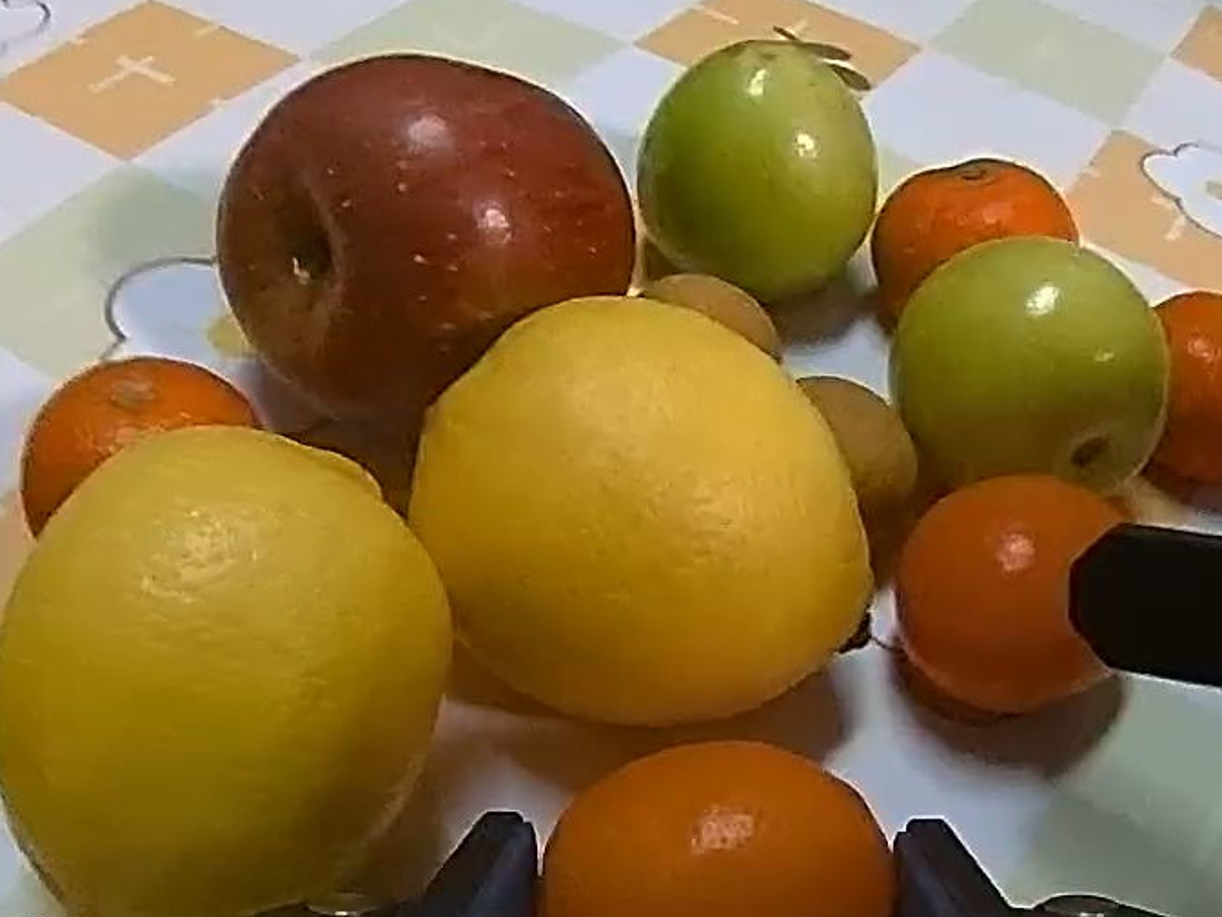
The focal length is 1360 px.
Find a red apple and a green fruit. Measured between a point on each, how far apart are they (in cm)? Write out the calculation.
Red apple: pixel (405, 204), depth ≈ 18.9 cm
Green fruit: pixel (1030, 360), depth ≈ 20.8 cm
Offset in the image plane ≈ 9.6 cm
Depth offset = 20.8 − 18.9 = 1.9 cm
Straight-line distance = √(offset in the image plane² + depth offset²) = √(9.6² + 1.9²) = 9.8 cm
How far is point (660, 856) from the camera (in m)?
0.145
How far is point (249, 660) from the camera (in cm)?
13.8
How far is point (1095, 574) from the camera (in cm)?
16.6
